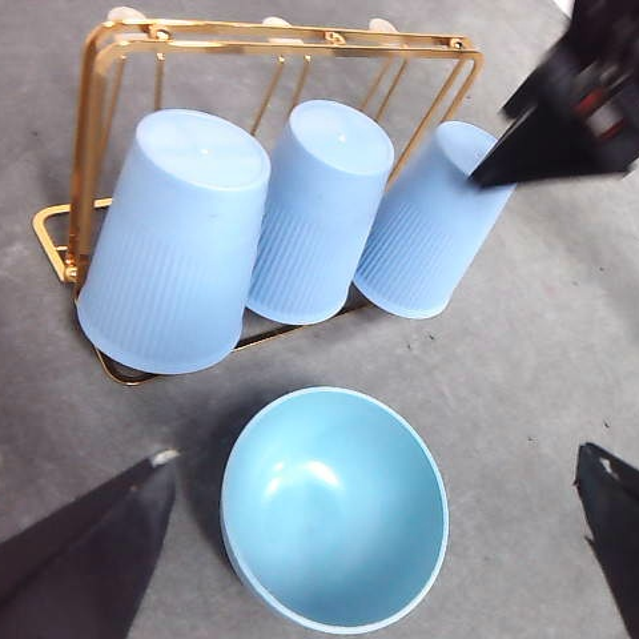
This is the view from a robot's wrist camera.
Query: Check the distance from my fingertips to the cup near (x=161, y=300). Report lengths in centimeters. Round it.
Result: 19 centimeters away.
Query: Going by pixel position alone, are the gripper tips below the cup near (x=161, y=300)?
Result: Yes.
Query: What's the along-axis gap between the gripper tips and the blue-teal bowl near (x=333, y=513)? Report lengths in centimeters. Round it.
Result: Approximately 18 centimeters.
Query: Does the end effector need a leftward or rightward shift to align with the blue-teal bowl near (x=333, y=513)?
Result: From what I can see, left.
